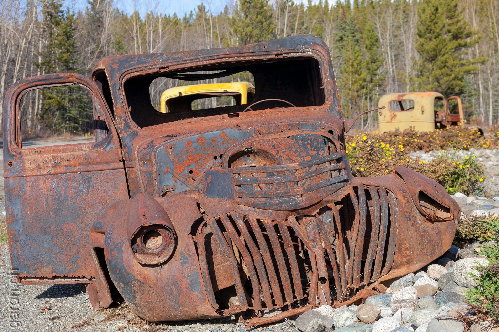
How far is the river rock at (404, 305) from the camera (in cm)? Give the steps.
Opposite edges: (389, 306), (416, 303)
Real size ~ 18.1 cm
Size in the image = sqrt((416 - 389)**2 + (306 - 303)**2) = 27 px
Focal length ~ 430 px
Depth = focal length * real size / size in the image = 430 * 18.1 / 27 = 288.3 cm
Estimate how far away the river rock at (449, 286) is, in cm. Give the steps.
Opposite edges: (443, 291), (454, 281)
Real size ~ 10.7 cm
Size in the image = sqrt((454 - 443)**2 + (291 - 281)**2) = 15 px
Depth = focal length * real size / size in the image = 430 * 10.7 / 15 = 306.7 cm
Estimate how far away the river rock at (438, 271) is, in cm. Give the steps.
Opposite edges: (428, 276), (442, 266)
Real size ~ 14.4 cm
Size in the image = sqrt((442 - 428)**2 + (276 - 266)**2) = 17 px
Depth = focal length * real size / size in the image = 430 * 14.4 / 17 = 364.2 cm
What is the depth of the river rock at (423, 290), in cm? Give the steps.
Opposite edges: (417, 291), (437, 288)
Real size ~ 14.7 cm
Size in the image = sqrt((437 - 417)**2 + (291 - 288)**2) = 20 px
Depth = focal length * real size / size in the image = 430 * 14.7 / 20 = 316.1 cm
